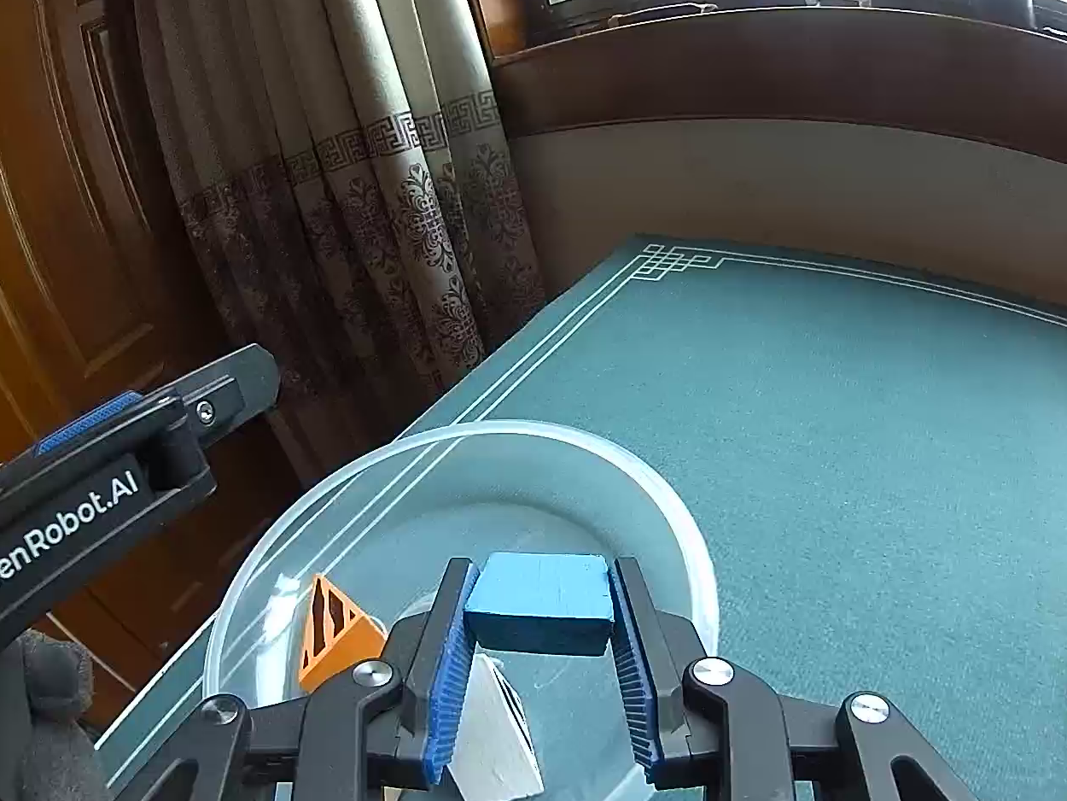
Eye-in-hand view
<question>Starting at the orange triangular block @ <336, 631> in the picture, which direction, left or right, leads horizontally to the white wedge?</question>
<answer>Right</answer>
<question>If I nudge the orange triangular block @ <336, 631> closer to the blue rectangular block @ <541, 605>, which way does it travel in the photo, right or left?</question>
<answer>Right</answer>
